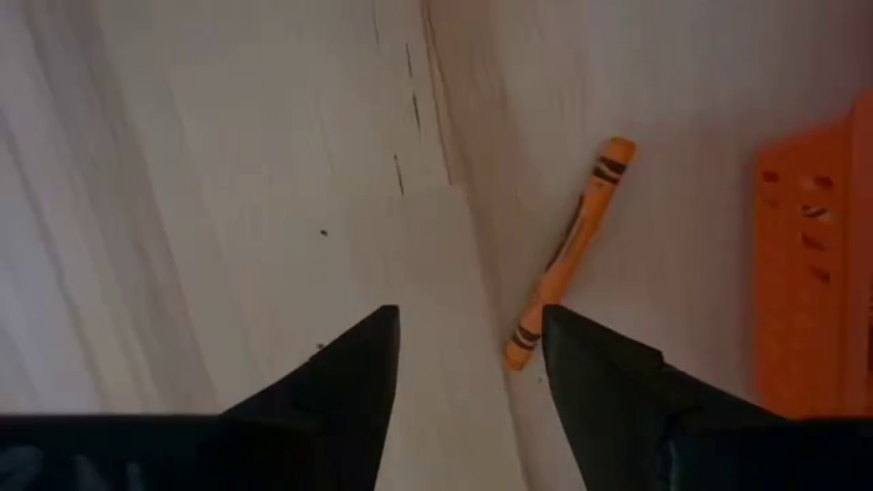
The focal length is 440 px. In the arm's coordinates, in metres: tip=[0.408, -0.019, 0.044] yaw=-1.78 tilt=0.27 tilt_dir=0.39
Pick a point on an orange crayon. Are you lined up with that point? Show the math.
Orange crayon: at (565, 255)
Where the gripper would land: (488, 290)
Gap right in the image ≈ 0.025 m
Gap up in the image ≈ 0.013 m
Image right, in the arm's axes = (cos(yaw), sin(yaw)) = (cos(-1.78), sin(-1.78)) = (-0.208, -0.978)
Image up, in the arm's axes = (-sin(yaw), cos(yaw)) = (0.978, -0.208)
Move = gap right × image right + gap up × image up = 0.025 × (-0.208, -0.978) + 0.013 × (0.978, -0.208) = (0.008, -0.027) m
New position = tip + move = (0.408, -0.019) + (0.008, -0.027) = (0.416, -0.046) m
Distance to move = √(0.008² + (-0.027)²) = 0.028 m
Lined up (within 0.02 m)? 0.028 ≥ 0.02, so no
